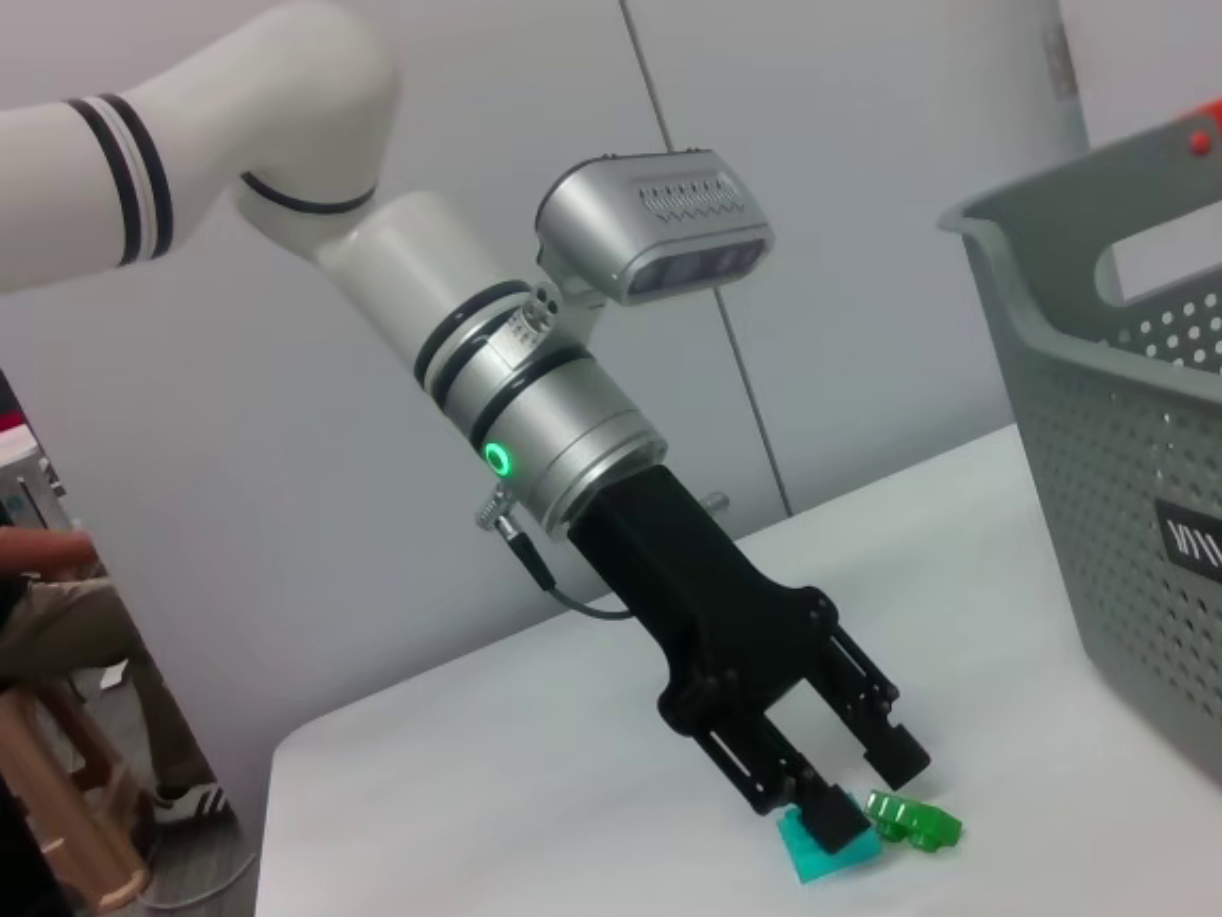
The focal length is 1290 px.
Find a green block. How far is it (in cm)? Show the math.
Position in the image: (915, 822)
Edge pixels: (865, 808), (958, 839)
Size in the image = √((958 − 865)² + (839 − 808)²) = 98 px
Physical size ≈ 3.5 cm
Distance = focal length × physical size ÷ size in the image = 1290 × 3.5 ÷ 98 = 46.1 cm
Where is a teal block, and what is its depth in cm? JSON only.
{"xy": [824, 864], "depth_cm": 47.5}
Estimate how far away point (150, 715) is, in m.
2.97
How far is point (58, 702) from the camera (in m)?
2.85
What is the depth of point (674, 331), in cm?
83.3
